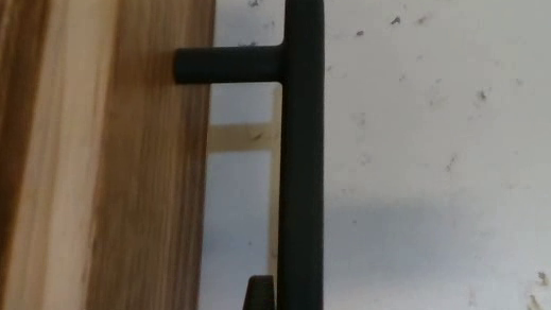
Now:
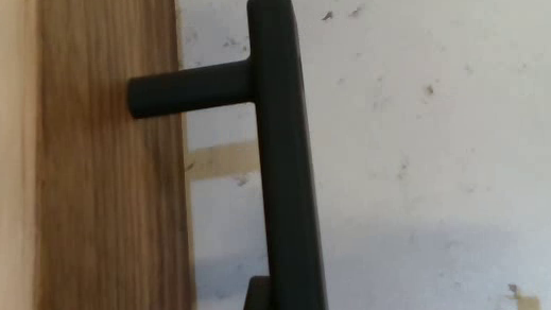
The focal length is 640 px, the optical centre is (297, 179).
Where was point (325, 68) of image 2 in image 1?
[389, 66]
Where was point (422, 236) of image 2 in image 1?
[463, 222]
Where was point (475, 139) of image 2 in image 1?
[519, 143]
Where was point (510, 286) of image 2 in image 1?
[539, 273]
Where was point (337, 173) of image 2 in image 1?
[391, 159]
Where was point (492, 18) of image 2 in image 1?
[544, 40]
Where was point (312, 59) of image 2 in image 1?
[378, 57]
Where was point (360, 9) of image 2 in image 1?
[425, 18]
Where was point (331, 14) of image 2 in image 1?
[399, 19]
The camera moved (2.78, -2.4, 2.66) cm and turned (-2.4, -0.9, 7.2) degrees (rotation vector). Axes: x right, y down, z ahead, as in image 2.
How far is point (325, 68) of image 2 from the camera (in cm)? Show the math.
Match in image 1: (389, 66)
Lens distortion: small
Corrected for the turn = (389, 66) rotated by (2.4, 0.9, -7.2) degrees = (383, 26)
Shift in x = 383 - 325 = 58 px
Pixels from centre = 383 - 297 = 86 px
Depth = (focal length * move right - pixels from centre * move ahead) / shift = (640 * 2.78 - 86 * 2.66) / 58 = (1779.2 - 228.76) / 58 = 1550.44 / 58 = 26.7 cm
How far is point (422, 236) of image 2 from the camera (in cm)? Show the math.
Match in image 1: (463, 222)
Lens distortion: small
Corrected for the turn = (463, 222) rotated by (2.4, 0.9, -7.2) degrees = (476, 174)
Shift in y = 174 - 236 = -62 px
Pixels from centre = 174 - 179 = -5 px
Depth = (focal length * move down - pixels from centre * move ahead) / shift = (640 * (-2.4) - (-5) * 2.66) / (-62) = (-1536 - (-13.3)) / (-62) = -1522.7 / (-62) = 24.6 cm
